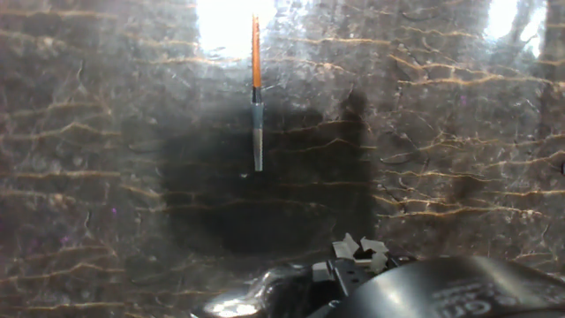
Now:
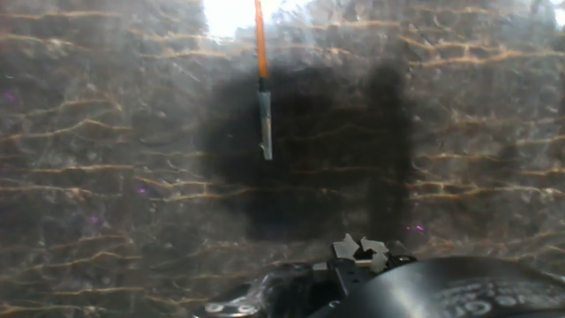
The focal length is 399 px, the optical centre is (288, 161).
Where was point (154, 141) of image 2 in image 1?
[143, 148]
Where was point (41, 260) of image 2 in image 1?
[17, 271]
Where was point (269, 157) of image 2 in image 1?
[260, 169]
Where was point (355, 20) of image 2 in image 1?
[348, 37]
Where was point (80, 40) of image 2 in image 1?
[75, 43]
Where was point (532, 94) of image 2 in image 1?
[513, 117]
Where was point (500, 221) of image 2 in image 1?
[483, 240]
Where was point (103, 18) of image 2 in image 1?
[98, 19]
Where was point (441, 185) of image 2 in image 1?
[427, 202]
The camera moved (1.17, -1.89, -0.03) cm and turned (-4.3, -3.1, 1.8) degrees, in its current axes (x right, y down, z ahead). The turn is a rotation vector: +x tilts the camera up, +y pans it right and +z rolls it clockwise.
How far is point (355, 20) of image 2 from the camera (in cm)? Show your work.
Match in image 1: (348, 37)
Lens distortion: small
Without the rotation = (348, 37) rotated by (4.3, 3.1, -1.8) degrees = (368, 0)
Parallax in y = 0 - 20 = -20 px
Pixels from centre = 0 - 161 = -161 px
Depth = (focal length · move down - pixels from centre · move ahead) / parallax = (399 · (-1.89) - (-161) · (-0.03)) / (-20) = (-754.11 - 4.83) / (-20) = -758.94 / (-20) = 37.9 cm
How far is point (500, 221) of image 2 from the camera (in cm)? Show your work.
Match in image 1: (483, 240)
Lens distortion: small
Without the rotation = (483, 240) rotated by (4.3, 3.1, -1.8) degrees = (510, 205)
Parallax in y = 205 - 221 = -16 px
Pixels from centre = 205 - 161 = 44 px
Depth = (focal length · move down - pixels from centre · move ahead) / parallax = (399 · (-1.89) - 44 · (-0.03)) / (-16) = (-754.11 - (-1.32)) / (-16) = -752.79 / (-16) = 47.0 cm
